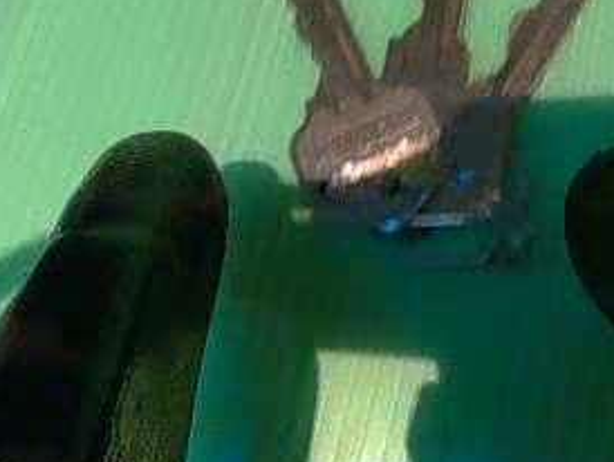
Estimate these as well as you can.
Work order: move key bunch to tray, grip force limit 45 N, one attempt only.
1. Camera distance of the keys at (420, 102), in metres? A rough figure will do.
0.12 m.
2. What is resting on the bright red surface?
The surface is actually green, and a bunch of keys is resting on it.
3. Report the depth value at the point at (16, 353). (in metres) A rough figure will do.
0.07 m.
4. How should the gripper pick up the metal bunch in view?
Pinch it gently by the wide heads.
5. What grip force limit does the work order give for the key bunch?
45 N
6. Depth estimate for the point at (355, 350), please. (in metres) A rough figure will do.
0.11 m.
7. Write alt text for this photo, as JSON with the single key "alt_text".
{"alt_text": "A bunch of metal keys on a green surface, with dark gripper fingers on either side."}
